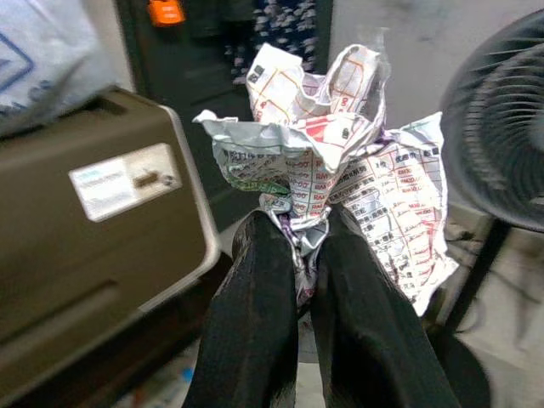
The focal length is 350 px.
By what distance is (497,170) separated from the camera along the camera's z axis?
1.446 feet

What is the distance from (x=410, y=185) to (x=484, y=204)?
1.336ft

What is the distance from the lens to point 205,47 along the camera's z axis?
91.1cm

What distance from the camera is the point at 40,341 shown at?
31.6cm

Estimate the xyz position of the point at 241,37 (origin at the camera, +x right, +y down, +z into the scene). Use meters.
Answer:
(-0.080, -0.445, 0.926)

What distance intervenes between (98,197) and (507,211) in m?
0.474

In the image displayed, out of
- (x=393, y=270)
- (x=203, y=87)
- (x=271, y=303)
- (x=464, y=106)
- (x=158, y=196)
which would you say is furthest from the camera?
(x=203, y=87)

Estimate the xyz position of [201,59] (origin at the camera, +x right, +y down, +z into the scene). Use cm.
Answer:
(-18.7, -38.0, 91.4)

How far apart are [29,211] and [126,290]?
0.122 m

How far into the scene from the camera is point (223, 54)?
96.2 cm

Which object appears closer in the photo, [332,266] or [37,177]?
[332,266]

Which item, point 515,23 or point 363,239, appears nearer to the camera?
point 363,239

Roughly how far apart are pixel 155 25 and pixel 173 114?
0.547 m

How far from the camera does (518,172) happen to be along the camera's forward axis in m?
0.428

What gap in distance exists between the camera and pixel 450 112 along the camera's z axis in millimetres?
443

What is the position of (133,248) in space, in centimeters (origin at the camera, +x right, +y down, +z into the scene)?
(-14.2, 4.7, 35.8)

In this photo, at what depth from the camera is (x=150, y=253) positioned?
0.372 meters

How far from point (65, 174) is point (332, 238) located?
0.999ft

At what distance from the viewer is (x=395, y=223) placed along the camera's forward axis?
0.108m

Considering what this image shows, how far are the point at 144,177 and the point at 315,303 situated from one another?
12.26 inches

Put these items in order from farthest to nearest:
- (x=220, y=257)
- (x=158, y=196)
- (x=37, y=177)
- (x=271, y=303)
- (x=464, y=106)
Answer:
(x=220, y=257) → (x=464, y=106) → (x=158, y=196) → (x=37, y=177) → (x=271, y=303)

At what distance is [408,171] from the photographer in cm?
11.0

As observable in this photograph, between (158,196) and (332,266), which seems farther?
(158,196)
